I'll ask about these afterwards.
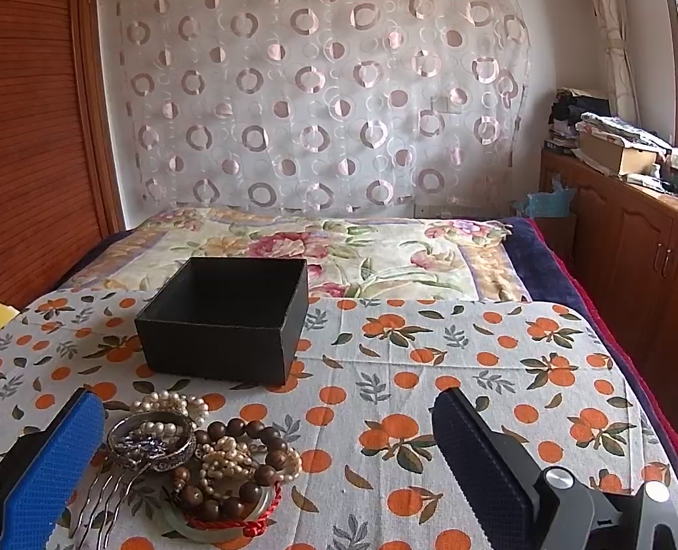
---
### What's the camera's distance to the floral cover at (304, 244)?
Approximately 129.8 cm.

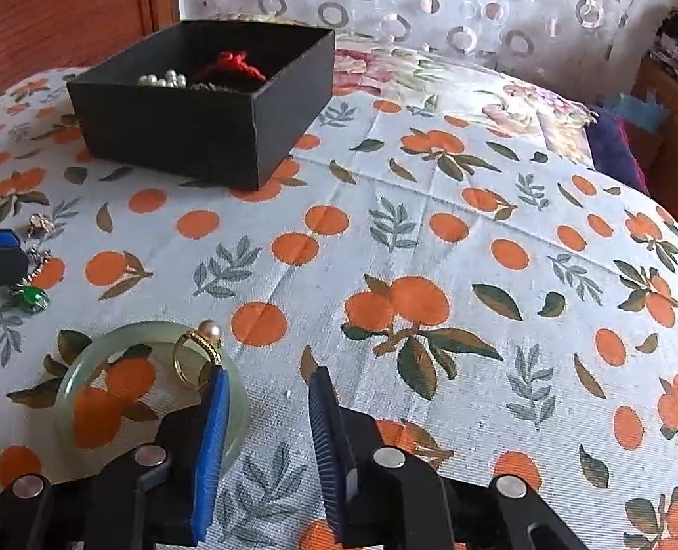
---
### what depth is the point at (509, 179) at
Approximately 24.0 cm.

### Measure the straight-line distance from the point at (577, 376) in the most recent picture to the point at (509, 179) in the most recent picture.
Approximately 13.6 cm.

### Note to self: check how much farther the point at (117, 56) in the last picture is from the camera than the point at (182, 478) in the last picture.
Approximately 14.1 cm.

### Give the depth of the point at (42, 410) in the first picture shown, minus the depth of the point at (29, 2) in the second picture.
-33.4 cm.

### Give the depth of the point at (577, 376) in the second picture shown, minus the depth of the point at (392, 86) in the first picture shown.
-180.5 cm.

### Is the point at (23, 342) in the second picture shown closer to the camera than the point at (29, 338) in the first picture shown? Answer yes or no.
Yes.

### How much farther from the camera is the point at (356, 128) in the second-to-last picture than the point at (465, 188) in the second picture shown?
183.9 cm.

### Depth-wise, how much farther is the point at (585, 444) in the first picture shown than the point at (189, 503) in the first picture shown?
Approximately 4.8 cm.

